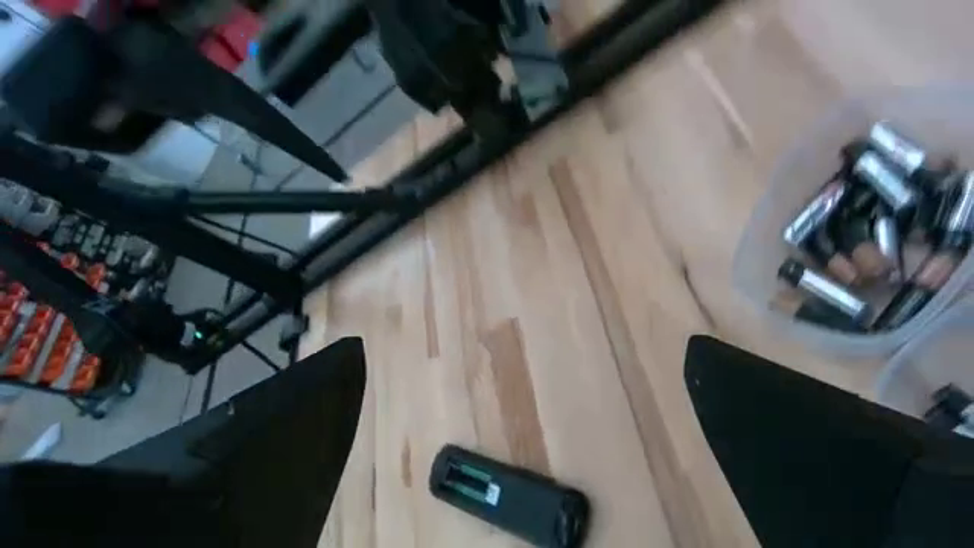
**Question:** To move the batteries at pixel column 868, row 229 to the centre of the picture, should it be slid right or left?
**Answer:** left

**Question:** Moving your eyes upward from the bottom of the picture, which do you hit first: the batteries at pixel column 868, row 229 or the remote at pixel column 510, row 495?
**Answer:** the remote

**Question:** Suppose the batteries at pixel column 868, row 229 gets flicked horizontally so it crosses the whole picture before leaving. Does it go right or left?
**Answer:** left

